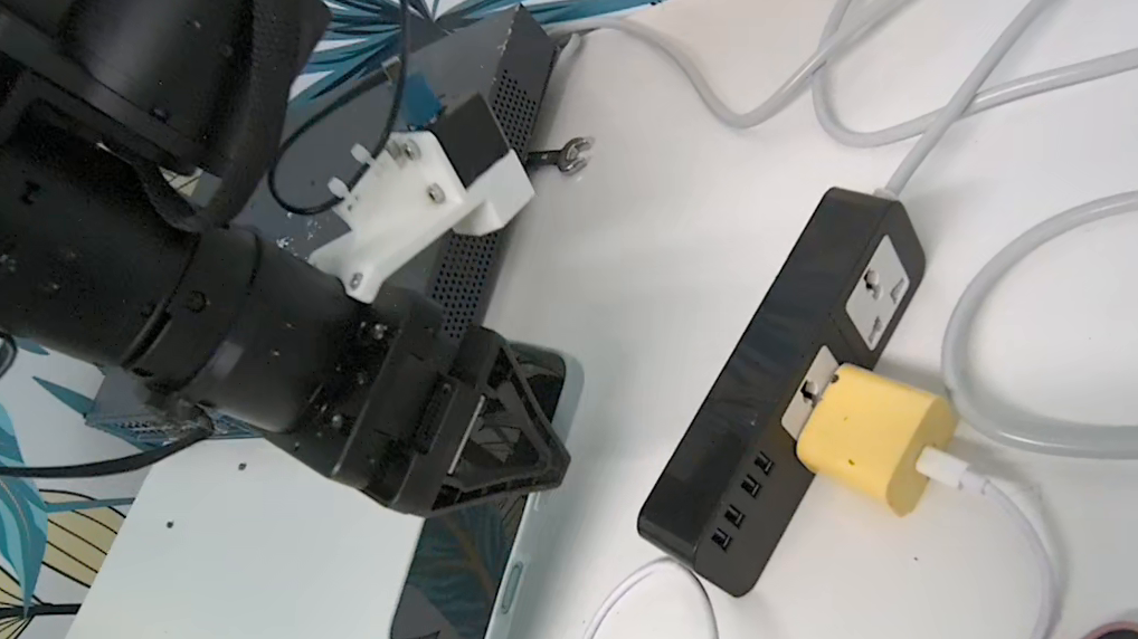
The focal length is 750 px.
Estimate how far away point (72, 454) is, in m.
0.674
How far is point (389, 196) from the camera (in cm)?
28.5
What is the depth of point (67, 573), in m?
0.666
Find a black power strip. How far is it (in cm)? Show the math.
Location: (726, 497)
Opposite edges: (688, 563), (895, 200)
Size in the image = √((895 − 688)² + (563 − 200)²) = 418 px
True size ≈ 15.3 cm
Depth = focal length × true size ÷ size in the image = 750 × 15.3 ÷ 418 = 27.5 cm
